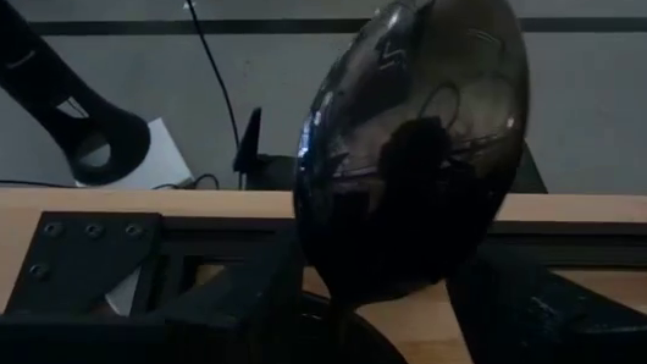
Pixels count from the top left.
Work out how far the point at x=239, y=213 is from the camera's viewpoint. Roughly 21.6 centimeters
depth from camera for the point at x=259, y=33 Roughly 141.4 centimeters
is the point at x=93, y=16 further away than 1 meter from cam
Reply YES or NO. YES
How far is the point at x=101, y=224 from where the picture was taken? Roughly 20.9 centimeters
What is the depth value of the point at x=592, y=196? Roughly 20.1 centimeters
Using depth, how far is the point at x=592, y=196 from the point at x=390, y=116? Roughly 18.5 centimeters
